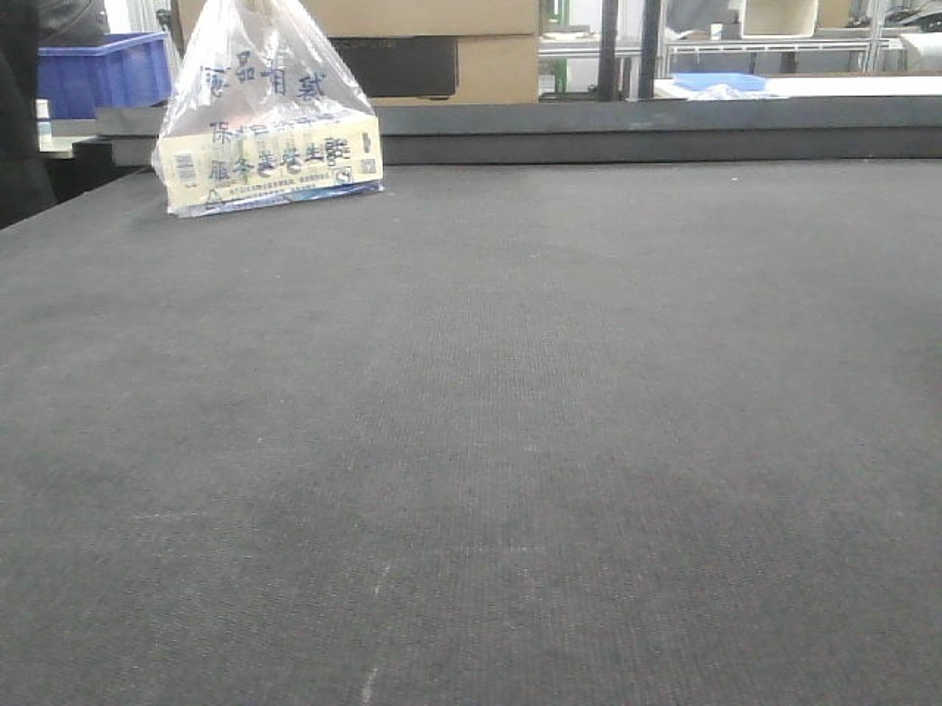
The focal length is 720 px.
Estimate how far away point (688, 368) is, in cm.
42.4
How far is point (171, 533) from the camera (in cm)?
29.2
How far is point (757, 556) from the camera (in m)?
0.275
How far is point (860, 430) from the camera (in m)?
0.357
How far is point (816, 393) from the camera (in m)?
0.394
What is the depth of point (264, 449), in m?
0.349
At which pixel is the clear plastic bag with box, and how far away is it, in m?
(278, 119), 0.790 m
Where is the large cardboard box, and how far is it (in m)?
(498, 41), 0.979 m
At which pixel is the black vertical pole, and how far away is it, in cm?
(608, 33), 195.8 cm
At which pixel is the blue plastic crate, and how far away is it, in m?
(127, 68), 1.802 m
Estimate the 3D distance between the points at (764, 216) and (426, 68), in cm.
51.0
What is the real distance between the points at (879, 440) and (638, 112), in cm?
70.4
